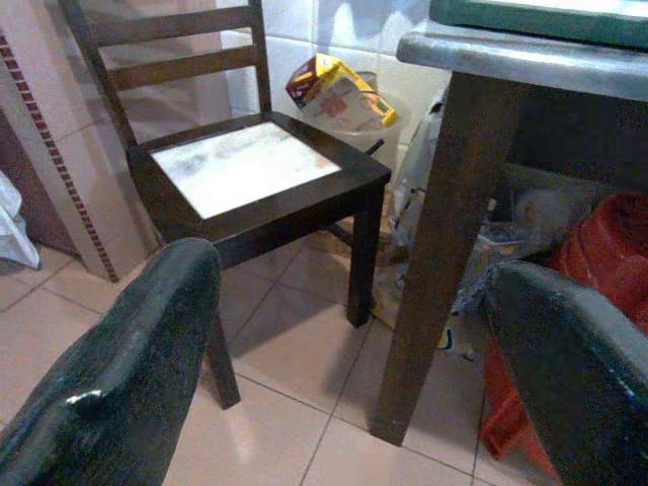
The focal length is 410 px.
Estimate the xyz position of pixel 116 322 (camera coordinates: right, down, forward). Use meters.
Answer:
(-0.034, 0.013, 0.065)

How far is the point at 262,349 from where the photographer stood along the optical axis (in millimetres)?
908

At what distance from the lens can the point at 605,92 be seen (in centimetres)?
26.5

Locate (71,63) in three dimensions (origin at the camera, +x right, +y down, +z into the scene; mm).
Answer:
(-493, -348, 778)

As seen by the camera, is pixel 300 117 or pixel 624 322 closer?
pixel 624 322

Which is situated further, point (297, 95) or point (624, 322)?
point (297, 95)

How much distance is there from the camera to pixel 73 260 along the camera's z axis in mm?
1083

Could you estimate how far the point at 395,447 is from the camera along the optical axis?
765 millimetres

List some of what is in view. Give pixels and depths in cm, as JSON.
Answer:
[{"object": "table leg", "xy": [435, 263], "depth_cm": 45.3}, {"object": "chair", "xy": [253, 172], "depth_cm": 72.2}]

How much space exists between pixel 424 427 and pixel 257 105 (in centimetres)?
94.8

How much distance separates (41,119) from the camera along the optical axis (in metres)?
0.763

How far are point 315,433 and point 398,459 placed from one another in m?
0.161

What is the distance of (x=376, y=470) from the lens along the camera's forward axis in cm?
73.5

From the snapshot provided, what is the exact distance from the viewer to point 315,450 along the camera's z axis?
75.8cm

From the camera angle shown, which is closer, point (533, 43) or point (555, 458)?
point (555, 458)

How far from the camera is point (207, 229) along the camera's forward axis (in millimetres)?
598

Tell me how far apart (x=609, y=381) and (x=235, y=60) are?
917 millimetres
